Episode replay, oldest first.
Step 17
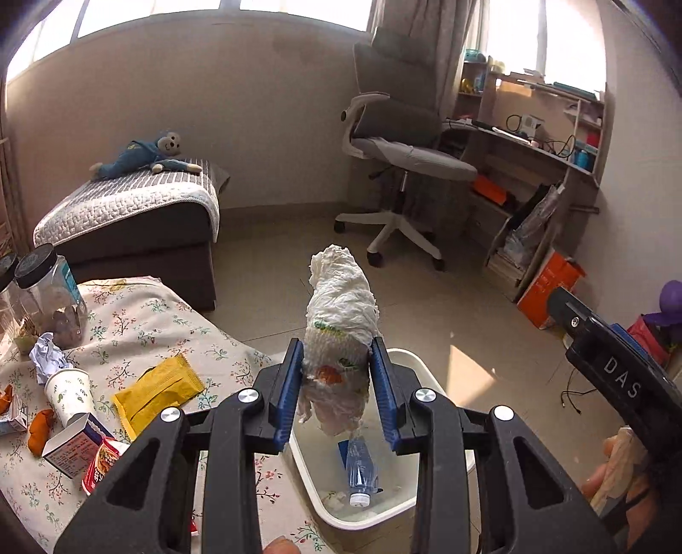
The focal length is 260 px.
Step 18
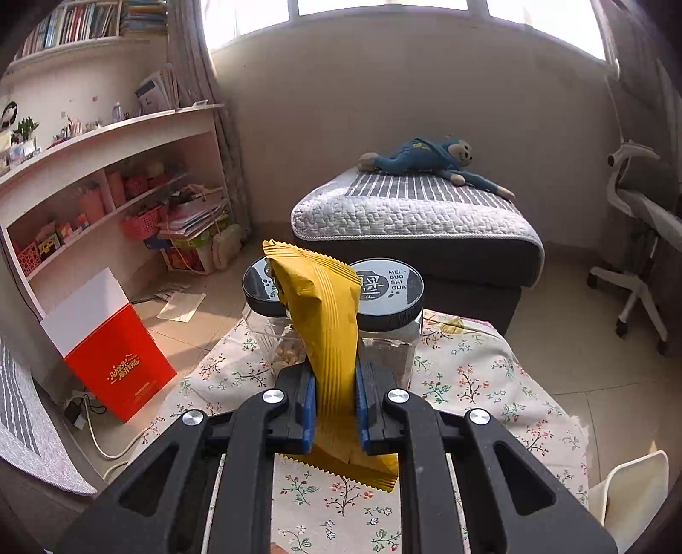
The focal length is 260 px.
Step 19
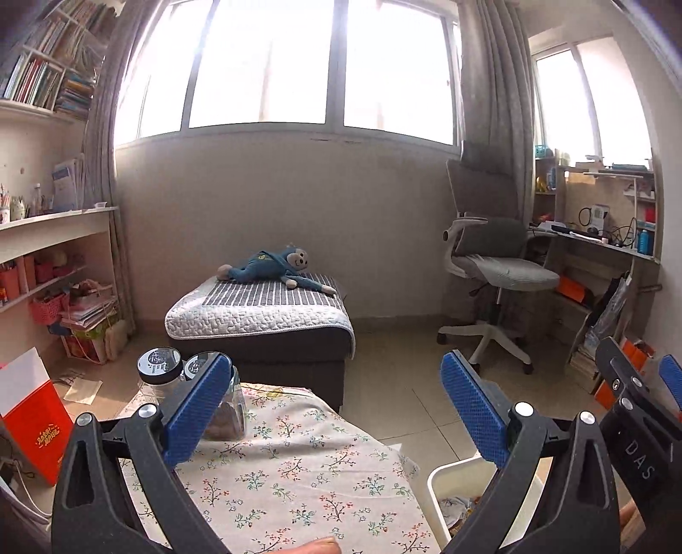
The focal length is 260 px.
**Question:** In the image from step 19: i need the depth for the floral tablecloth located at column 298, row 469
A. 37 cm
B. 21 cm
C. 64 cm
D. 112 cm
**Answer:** A

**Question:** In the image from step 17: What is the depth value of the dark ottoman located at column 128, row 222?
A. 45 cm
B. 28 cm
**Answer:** A

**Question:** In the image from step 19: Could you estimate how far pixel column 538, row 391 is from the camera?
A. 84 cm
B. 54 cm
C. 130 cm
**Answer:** A

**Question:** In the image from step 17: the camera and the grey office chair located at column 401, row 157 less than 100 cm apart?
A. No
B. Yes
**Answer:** B

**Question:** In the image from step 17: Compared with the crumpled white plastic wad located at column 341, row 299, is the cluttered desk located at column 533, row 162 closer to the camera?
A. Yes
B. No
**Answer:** B

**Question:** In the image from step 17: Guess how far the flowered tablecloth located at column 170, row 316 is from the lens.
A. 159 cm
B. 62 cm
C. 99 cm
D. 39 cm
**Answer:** D

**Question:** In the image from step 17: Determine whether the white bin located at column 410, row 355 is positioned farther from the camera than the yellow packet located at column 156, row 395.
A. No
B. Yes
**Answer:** B

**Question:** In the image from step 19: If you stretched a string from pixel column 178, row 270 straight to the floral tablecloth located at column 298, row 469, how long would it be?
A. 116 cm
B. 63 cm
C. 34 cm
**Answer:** A

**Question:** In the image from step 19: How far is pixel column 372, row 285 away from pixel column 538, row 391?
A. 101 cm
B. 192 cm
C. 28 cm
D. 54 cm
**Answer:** A

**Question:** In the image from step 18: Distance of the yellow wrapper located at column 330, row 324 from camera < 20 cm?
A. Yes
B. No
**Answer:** A

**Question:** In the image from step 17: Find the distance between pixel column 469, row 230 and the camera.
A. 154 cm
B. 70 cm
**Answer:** A

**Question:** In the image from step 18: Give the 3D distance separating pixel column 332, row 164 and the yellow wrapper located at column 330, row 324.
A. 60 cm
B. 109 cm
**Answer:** B

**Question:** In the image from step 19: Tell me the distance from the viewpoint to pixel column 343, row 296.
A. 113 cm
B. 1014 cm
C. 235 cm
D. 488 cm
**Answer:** A

